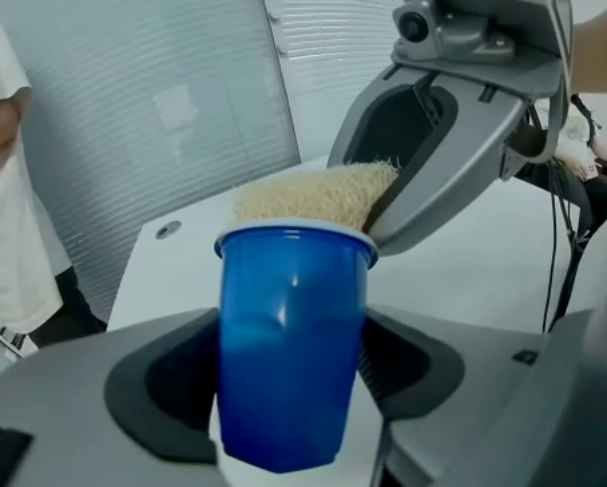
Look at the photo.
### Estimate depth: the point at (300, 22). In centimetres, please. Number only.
34.2

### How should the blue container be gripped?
Hold it gently by its sides and keep it upright, so its thin wall isn't crushed.

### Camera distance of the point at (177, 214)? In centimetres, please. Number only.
44.5

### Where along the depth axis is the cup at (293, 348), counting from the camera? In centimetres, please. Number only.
7.4

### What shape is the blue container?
A cylinder tapering toward the base

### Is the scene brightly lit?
Yes, the scene is bright and evenly lit, though the image looks a little soft.

